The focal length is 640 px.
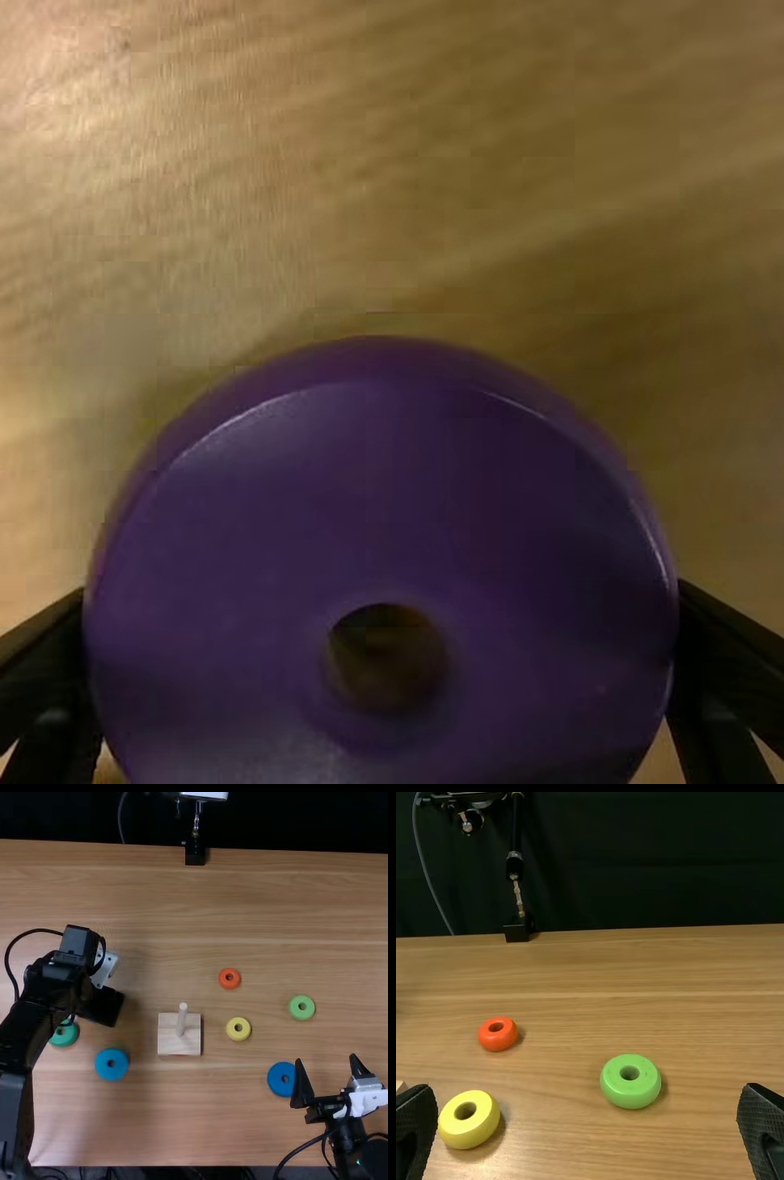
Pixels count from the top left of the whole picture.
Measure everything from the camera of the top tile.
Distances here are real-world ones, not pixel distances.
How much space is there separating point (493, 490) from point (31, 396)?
0.073 metres

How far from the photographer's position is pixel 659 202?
0.321 ft

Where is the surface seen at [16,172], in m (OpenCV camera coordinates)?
(-0.054, -0.032, 0.089)

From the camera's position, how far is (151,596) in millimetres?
74

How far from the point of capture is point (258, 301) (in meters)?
0.097

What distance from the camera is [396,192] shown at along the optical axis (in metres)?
0.094

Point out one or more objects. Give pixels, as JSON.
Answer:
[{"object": "purple ring", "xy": [382, 489]}]

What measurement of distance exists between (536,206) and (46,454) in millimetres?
86

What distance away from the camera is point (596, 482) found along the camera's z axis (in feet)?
0.246

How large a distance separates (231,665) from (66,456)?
0.047 meters

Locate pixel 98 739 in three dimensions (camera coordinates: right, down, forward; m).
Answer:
(-0.038, 0.045, 0.081)

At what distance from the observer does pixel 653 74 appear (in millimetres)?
93

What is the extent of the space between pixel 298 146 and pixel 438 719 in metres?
0.080

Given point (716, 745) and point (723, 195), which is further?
point (723, 195)

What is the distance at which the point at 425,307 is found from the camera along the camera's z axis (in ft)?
0.325

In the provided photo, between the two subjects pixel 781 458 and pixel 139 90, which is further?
pixel 781 458

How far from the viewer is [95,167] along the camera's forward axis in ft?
0.296
